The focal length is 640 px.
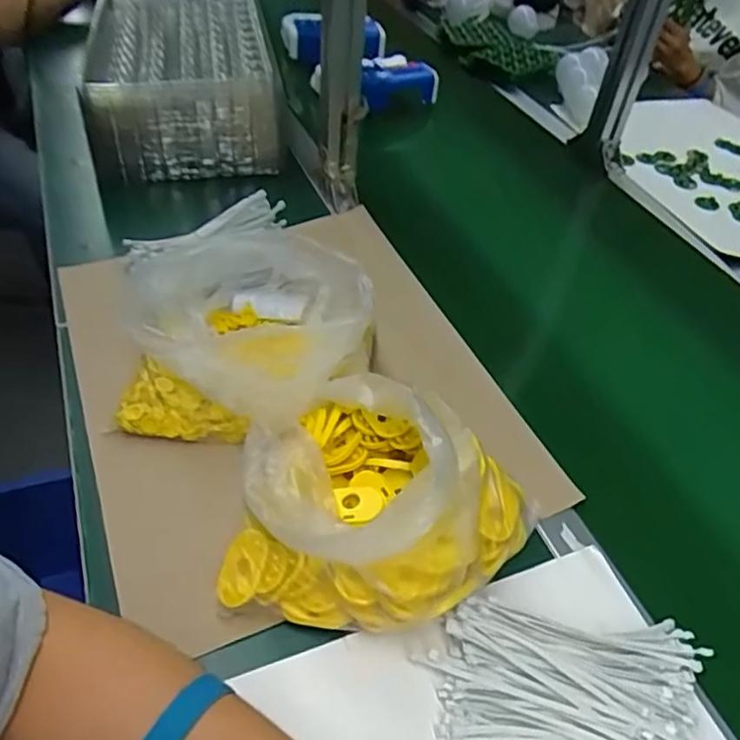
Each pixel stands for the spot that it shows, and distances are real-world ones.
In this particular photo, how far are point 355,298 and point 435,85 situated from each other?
2.477 feet

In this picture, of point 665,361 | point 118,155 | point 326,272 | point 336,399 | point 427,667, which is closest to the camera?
point 427,667

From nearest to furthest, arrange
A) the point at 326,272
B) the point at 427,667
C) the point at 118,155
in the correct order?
the point at 427,667
the point at 326,272
the point at 118,155

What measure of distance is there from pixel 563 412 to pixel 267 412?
0.798m

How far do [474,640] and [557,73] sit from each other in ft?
3.834

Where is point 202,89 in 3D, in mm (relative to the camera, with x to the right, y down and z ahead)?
(-202, -338, 769)

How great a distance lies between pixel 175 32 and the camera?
83.3cm

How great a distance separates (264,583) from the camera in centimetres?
45.4

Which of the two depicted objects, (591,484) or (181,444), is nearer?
(181,444)

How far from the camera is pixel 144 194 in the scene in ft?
2.745

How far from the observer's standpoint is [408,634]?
458 millimetres

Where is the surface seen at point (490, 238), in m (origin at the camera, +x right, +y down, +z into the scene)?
(0.238, -0.261, 1.261)

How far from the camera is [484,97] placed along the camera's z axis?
1.137 m

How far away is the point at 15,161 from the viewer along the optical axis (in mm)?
1146

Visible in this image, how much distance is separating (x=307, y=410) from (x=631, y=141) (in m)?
0.778

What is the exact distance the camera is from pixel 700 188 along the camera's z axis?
3.232 feet

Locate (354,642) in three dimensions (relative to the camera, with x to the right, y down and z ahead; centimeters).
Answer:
(-1.1, 19.5, 45.6)

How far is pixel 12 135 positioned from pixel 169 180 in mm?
544

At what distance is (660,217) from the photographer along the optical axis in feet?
3.271

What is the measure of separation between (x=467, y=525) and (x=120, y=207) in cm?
66.0

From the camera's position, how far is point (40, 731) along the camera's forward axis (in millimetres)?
371

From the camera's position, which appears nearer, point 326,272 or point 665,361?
point 326,272

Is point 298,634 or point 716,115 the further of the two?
point 716,115
